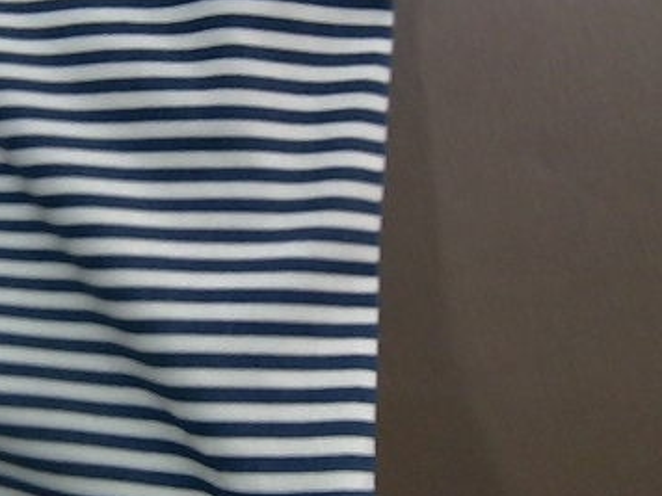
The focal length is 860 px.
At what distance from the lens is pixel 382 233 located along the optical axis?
18.4cm

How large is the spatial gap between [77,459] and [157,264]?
0.142ft

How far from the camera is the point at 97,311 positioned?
0.594ft

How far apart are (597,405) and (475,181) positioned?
5.2cm

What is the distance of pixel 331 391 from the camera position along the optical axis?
170 mm

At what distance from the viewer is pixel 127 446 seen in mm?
171

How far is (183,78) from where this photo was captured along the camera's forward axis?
19.1 centimetres

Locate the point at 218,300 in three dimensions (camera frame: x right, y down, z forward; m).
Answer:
(-0.023, 0.011, 0.175)

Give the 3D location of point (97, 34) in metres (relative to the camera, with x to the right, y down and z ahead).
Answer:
(-0.055, -0.050, 0.199)

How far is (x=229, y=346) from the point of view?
0.17 meters

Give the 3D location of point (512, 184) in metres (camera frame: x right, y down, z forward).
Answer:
(0.037, -0.013, 0.182)

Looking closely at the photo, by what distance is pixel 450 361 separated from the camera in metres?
0.18

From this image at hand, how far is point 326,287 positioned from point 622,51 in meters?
0.08

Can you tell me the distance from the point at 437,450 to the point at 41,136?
0.363 ft

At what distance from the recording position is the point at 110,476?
0.556 ft

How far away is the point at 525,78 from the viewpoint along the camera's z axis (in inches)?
7.19

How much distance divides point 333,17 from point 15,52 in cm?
7.6

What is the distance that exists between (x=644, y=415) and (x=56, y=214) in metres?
0.13
